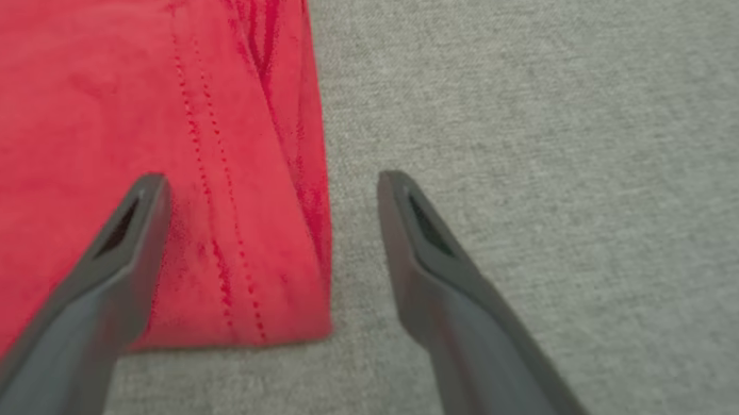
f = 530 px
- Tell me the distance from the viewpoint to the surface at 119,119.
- About 0.106 m.
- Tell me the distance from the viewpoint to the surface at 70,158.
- About 0.101 m.
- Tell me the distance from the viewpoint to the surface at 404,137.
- About 0.132 m.
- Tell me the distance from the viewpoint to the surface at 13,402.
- About 0.056 m.
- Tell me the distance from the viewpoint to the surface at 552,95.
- About 0.147 m.
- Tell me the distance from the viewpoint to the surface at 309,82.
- About 0.131 m.
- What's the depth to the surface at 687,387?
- About 0.113 m.
